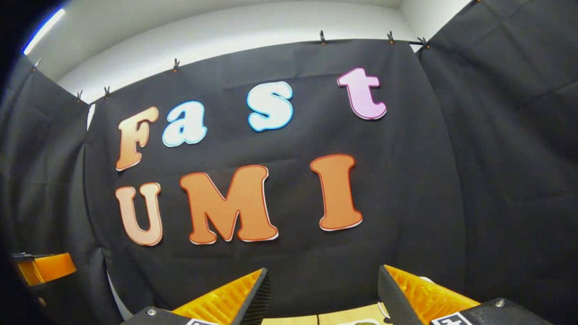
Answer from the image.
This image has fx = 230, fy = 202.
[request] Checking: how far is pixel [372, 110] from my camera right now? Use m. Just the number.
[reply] 0.859
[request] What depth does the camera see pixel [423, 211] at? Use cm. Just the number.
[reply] 75.4
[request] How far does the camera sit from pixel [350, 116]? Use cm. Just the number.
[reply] 86.3
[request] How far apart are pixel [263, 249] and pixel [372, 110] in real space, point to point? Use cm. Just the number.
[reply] 75.9
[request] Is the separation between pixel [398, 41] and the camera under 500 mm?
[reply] no
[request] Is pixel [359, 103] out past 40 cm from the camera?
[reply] yes
